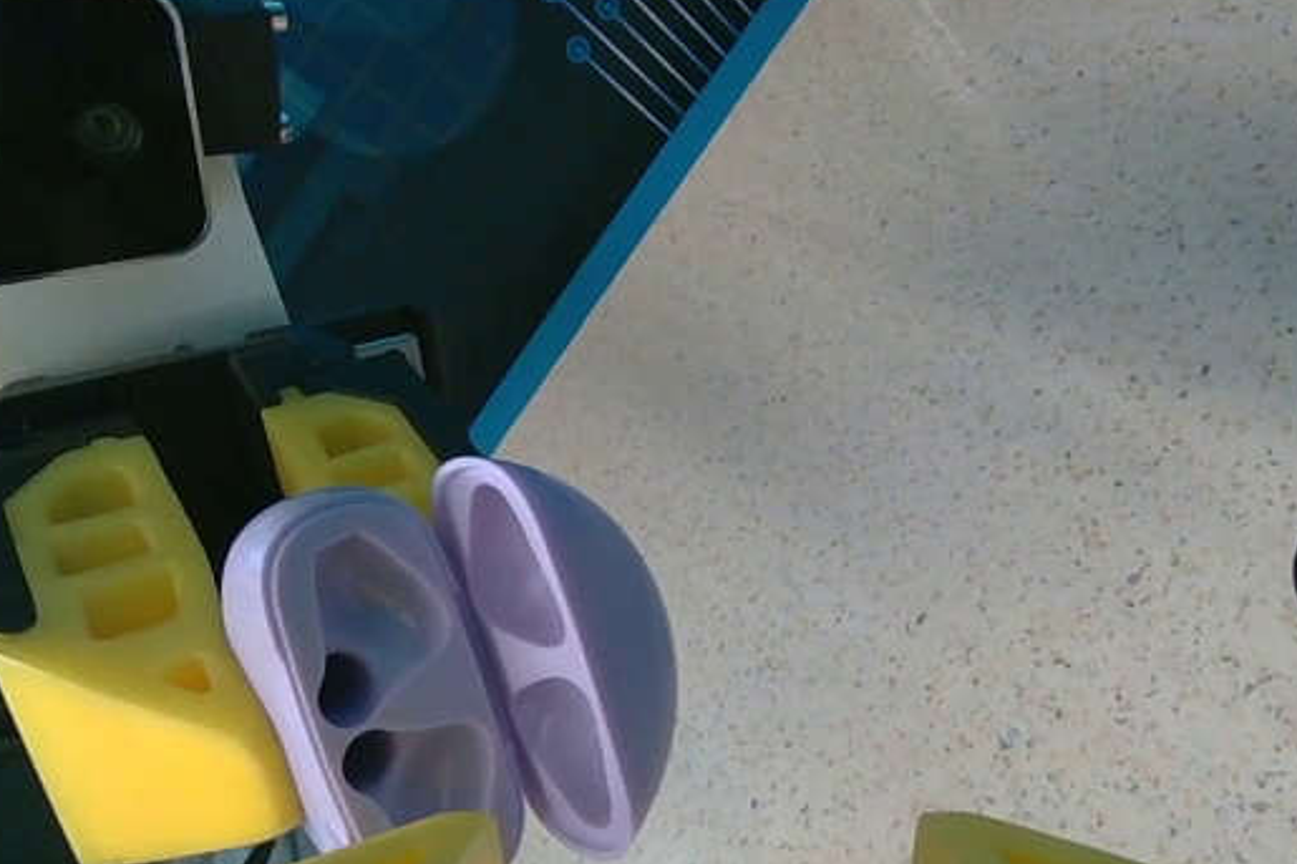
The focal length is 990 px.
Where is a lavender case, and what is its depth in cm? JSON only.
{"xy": [424, 663], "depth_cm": 11.0}
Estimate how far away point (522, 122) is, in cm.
71.2
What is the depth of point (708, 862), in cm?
41.7
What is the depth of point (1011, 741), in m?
0.350
